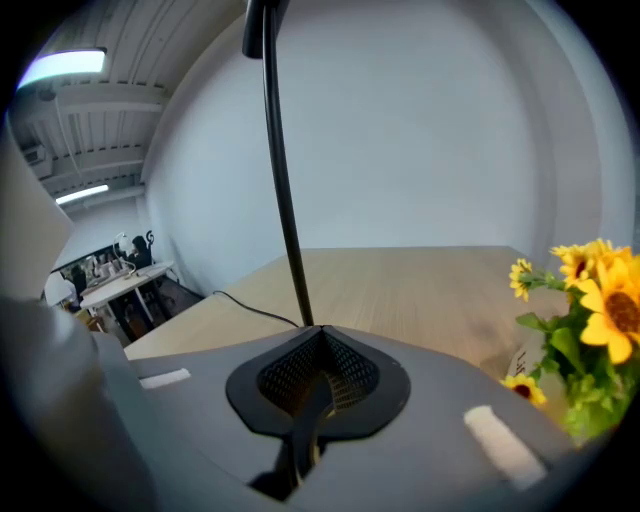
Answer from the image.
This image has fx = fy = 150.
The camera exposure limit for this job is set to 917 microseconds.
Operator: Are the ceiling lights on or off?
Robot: On
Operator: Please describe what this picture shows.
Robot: A fisheye view shows a grey gripper with a black mesh-like part in front of a light wooden table, with yellow flowers on the right, a pale wall behind, and another desk in the distance on the left.
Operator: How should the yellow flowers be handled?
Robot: Gently, without crushing the petals.
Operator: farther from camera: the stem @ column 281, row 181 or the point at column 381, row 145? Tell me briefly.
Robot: The point at column 381, row 145 sits farther back.
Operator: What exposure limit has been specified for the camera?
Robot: The specified exposure limit is 917 microseconds.
